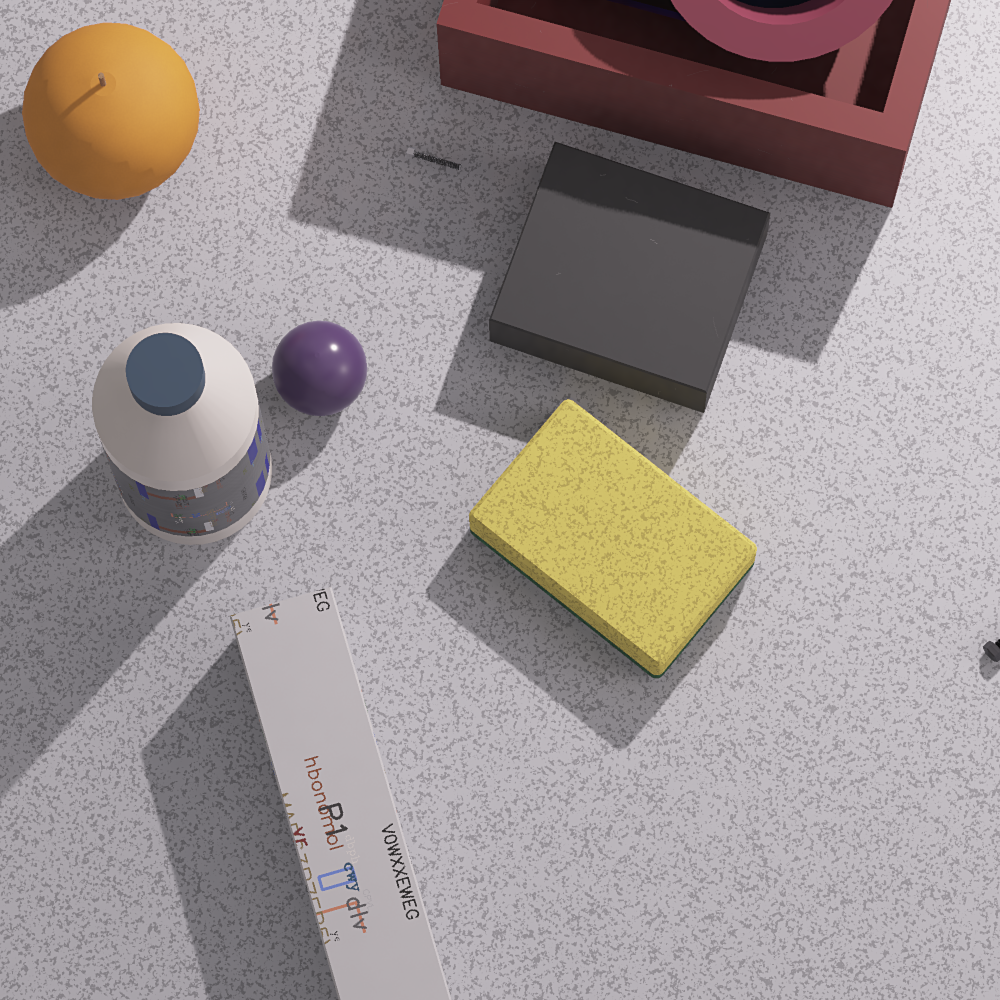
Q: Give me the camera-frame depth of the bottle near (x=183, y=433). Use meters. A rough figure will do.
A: 1.7 m.
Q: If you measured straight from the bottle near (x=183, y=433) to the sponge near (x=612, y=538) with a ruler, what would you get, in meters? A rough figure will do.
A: 0.2 m.
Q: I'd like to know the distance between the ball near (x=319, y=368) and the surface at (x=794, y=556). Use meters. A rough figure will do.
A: 0.2 m.
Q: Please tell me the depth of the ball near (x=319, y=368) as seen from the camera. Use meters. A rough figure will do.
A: 1.8 m.
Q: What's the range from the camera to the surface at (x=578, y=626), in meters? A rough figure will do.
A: 1.8 m.
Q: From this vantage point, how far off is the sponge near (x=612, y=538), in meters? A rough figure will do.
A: 1.8 m.
